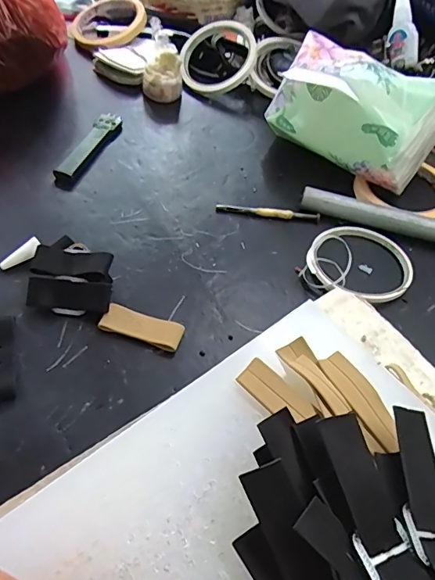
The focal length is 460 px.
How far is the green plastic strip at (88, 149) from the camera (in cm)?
44.9
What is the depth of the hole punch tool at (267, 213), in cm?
41.8
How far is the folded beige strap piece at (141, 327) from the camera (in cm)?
33.4
